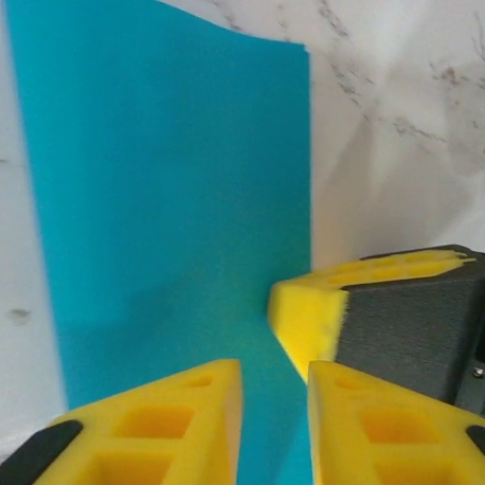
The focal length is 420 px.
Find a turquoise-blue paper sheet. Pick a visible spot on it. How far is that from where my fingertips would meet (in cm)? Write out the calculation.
Where the fingertips would meet: pixel (275, 381), depth: about 9.5 cm
Turquoise-blue paper sheet: pixel (167, 119), depth: about 12.1 cm
Ahead = object depth - fingertip depth = 12.1 - 9.5 = 2.6 cm
Right of the fingertips: about -3.1 cm
Down from the fingertips: about -6.9 cm
Distance = sqrt(ahead^2 + right^2 + down^2) = sqrt(2.6^2 + (-3.1)^2 + (-6.9)^2) = 8.0 cm
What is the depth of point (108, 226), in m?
0.119
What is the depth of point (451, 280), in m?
0.105
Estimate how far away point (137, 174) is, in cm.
12.0
